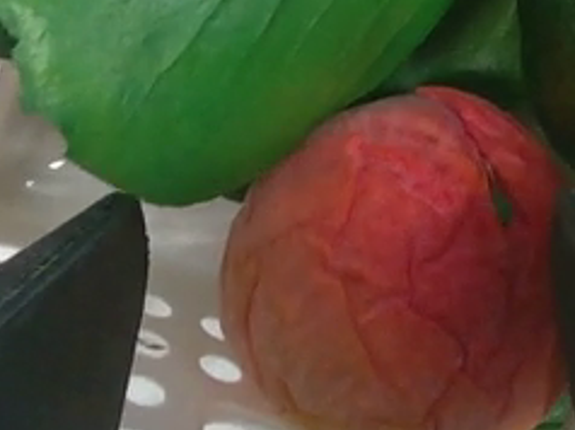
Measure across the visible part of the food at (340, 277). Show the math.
Physical span ~ 4.9 cm
Edge pixels: (220, 282), (546, 270)
Apparent span = sqrt((546 - 220)**2 + (282 - 270)**2) = 326 px
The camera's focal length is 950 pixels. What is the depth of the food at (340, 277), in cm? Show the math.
Distance from the camera = focal length * physical span / apparent span = 950 * 4.9 / 326 = 14.3 cm
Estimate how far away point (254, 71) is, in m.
0.12
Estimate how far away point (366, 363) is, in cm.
13.2
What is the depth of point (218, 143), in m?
0.13
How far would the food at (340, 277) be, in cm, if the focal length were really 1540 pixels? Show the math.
Distance from the camera = focal length * physical span / apparent span = 1540 * 4.9 / 326 = 23.1 cm
